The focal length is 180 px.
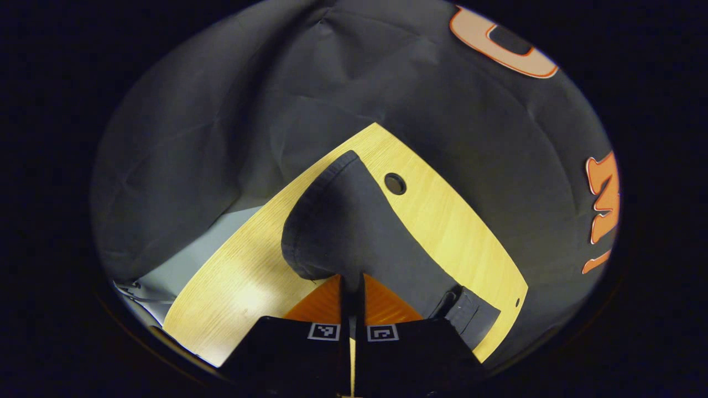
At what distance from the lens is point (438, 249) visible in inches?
13.49

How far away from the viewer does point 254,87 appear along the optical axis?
1.112 ft

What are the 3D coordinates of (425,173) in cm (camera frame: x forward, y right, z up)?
(43.5, 19.3, 8.5)

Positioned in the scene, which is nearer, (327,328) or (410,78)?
(327,328)

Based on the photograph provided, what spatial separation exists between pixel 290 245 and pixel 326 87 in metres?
0.563

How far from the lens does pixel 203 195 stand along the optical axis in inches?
20.07

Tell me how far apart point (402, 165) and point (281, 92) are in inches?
18.33

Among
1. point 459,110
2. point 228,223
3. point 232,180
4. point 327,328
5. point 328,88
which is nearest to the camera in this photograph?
point 327,328

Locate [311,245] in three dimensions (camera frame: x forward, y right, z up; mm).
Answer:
(158, -38, -46)

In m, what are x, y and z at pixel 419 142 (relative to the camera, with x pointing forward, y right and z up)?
(0.491, 0.207, 0.210)

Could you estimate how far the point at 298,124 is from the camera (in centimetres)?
57.2

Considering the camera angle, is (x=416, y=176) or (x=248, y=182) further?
(x=248, y=182)

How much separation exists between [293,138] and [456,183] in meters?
0.605

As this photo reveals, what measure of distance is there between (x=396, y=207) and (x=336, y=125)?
0.421 m

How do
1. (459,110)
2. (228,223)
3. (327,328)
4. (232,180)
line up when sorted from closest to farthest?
1. (327,328)
2. (459,110)
3. (232,180)
4. (228,223)

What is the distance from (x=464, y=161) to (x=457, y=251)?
0.956ft

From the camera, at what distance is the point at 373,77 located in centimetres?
40.6

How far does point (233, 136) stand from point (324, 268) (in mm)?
548

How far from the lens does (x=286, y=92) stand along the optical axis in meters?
0.445

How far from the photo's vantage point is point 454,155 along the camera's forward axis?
44.5 cm

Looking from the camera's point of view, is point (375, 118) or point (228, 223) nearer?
point (375, 118)

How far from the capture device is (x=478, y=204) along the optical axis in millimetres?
470

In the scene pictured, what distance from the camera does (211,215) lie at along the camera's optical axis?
2.093 ft
